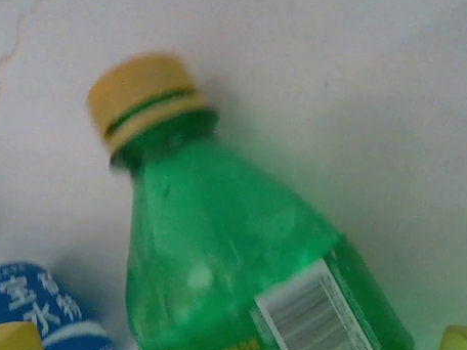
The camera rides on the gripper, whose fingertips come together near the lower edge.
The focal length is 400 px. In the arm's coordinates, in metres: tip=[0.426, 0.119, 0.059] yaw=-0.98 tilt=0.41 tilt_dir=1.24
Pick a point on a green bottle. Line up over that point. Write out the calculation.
Green bottle: pixel (257, 302)
Where the gripper would land: (240, 343)
Gap right in the picture ~ 0.007 m
Gap up in the picture ~ 0.017 m
Picture right, in the arm's axes = (cos(yaw), sin(yaw)) = (cos(-0.98), sin(-0.98)) = (0.557, -0.830)
Picture up, in the arm's axes = (-sin(yaw), cos(yaw)) = (0.830, 0.557)
Move = gap right * picture right + gap up * picture up = 0.007 * (0.557, -0.830) + 0.017 * (0.830, 0.557) = (0.018, 0.004) m
New position = tip + move = (0.426, 0.119) + (0.018, 0.004) = (0.444, 0.123) m
Distance to move = sqrt(0.018**2 + 0.004**2) = 0.018 m
Lined up before the move (within 0.02 m)? 0.018 < 0.02, so yes
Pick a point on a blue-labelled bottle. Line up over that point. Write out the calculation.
Blue-labelled bottle: pixel (22, 302)
Where the gripper would land: (240, 343)
Gap right in the picture ~ -0.070 m
Gap up in the picture ~ -0.001 m
Picture right, in the arm's axes = (cos(yaw), sin(yaw)) = (cos(-0.98), sin(-0.98)) = (0.557, -0.830)
Picture up, in the arm's axes = (-sin(yaw), cos(yaw)) = (0.830, 0.557)
Move = gap right * picture right + gap up * picture up = -0.070 * (0.557, -0.830) + (-0.001) * (0.830, 0.557) = (-0.040, 0.058) m
New position = tip + move = (0.426, 0.119) + (-0.040, 0.058) = (0.386, 0.177) m
Distance to move = sqrt((-0.040)**2 + 0.058**2) = 0.070 m
Lined up before the move (within 0.02 m)? 0.070 >= 0.02, so no
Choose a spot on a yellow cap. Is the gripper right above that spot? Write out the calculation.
Yellow cap: pixel (144, 97)
Where the gripper would land: (240, 343)
Gap right in the picture ~ -0.027 m
Gap up in the picture ~ 0.058 m
Picture right, in the arm's axes = (cos(yaw), sin(yaw)) = (cos(-0.98), sin(-0.98)) = (0.557, -0.830)
Picture up, in the arm's axes = (-sin(yaw), cos(yaw)) = (0.830, 0.557)
Move = gap right * picture right + gap up * picture up = -0.027 * (0.557, -0.830) + 0.058 * (0.830, 0.557) = (0.033, 0.055) m
New position = tip + move = (0.426, 0.119) + (0.033, 0.055) = (0.459, 0.174) m
Distance to move = sqrt(0.033**2 + 0.055**2) = 0.064 m
Lined up (within 0.02 m)? 0.064 >= 0.02, so no
